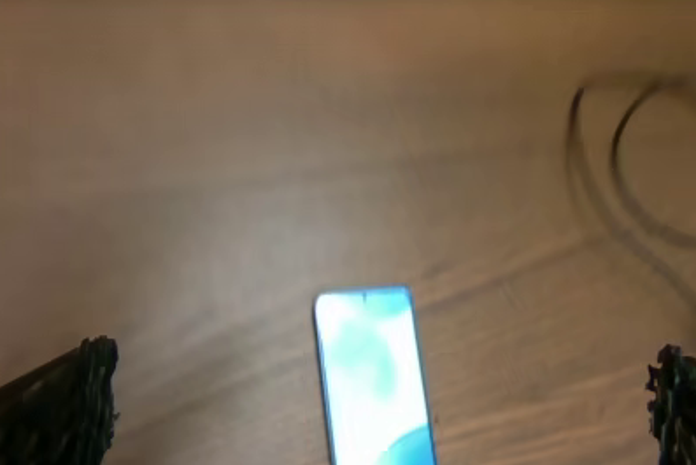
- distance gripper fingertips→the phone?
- 341 millimetres.
